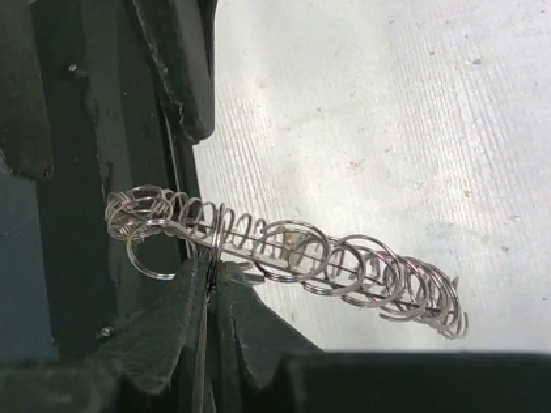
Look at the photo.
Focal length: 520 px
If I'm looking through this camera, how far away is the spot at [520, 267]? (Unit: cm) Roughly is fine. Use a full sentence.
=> The camera is separated from the spot at [520, 267] by 35 centimetres.
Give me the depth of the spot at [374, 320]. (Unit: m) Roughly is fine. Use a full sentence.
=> The camera is separated from the spot at [374, 320] by 0.37 metres.
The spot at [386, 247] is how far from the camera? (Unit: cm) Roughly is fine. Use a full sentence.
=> In camera coordinates, the spot at [386, 247] has a depth of 37 centimetres.
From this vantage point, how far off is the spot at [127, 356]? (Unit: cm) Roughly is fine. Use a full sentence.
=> The spot at [127, 356] has a depth from the camera of 8 centimetres.
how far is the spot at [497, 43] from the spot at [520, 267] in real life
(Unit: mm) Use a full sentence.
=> As the crow flies, the spot at [520, 267] to the spot at [497, 43] is 156 millimetres.
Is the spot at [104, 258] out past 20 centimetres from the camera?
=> yes
